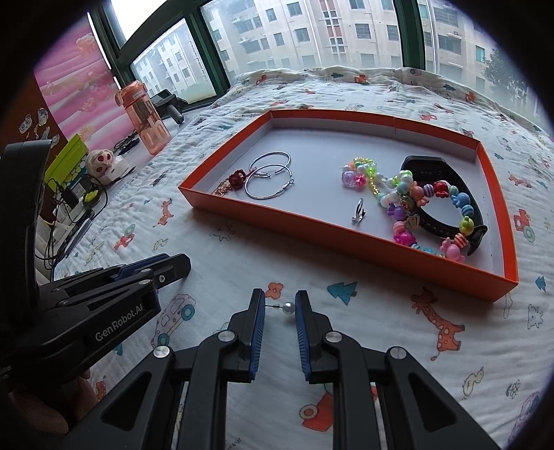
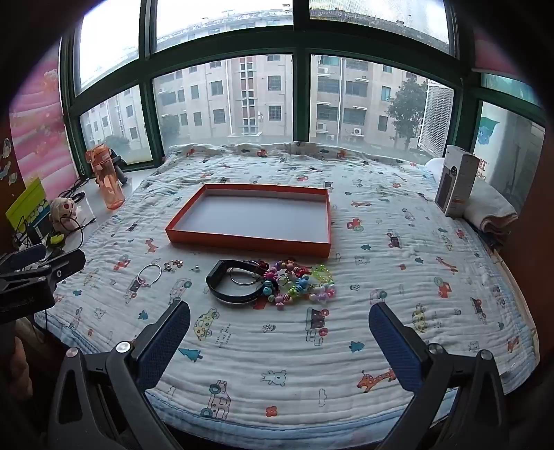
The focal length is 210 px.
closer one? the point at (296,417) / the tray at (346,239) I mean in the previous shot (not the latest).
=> point at (296,417)
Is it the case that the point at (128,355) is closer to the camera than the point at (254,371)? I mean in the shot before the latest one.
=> No
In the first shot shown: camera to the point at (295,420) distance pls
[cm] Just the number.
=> 8.5
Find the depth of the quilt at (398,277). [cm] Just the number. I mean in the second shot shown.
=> 29.9
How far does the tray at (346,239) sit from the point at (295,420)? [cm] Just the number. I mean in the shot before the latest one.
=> 11.1
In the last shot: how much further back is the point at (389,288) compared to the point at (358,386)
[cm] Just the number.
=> 10.5
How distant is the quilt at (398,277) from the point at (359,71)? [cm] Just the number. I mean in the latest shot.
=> 66.2
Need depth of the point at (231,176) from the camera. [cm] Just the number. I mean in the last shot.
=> 59.4
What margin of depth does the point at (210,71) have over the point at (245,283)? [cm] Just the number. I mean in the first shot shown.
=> 37.7
